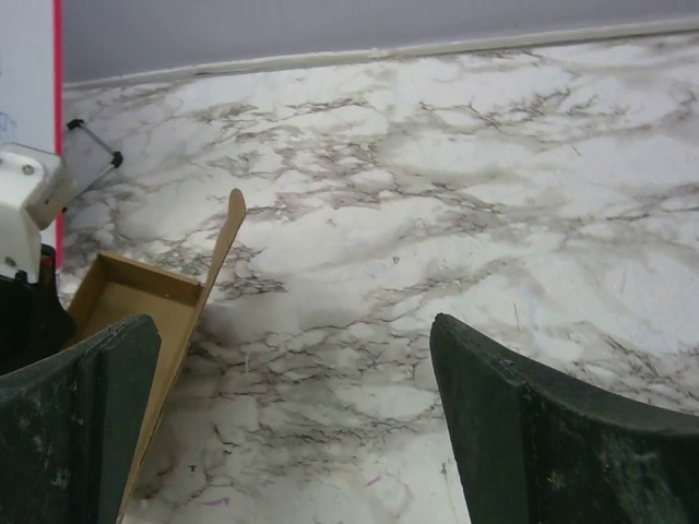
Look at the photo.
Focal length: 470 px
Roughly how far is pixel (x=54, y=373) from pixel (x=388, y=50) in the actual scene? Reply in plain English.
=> Best guess: 0.593 meters.
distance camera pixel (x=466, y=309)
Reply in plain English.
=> Somewhere near 0.392 meters.
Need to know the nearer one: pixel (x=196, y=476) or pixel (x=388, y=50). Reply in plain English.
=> That's pixel (x=196, y=476).
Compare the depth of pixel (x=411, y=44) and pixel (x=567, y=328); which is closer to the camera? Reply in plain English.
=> Pretty sure it's pixel (x=567, y=328).
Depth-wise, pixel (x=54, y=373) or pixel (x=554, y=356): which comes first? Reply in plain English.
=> The nearer one is pixel (x=54, y=373).
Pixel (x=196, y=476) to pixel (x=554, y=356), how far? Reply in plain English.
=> My estimate is 0.287 meters.
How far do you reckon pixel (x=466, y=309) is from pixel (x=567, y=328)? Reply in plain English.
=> About 0.073 meters, straight-line.
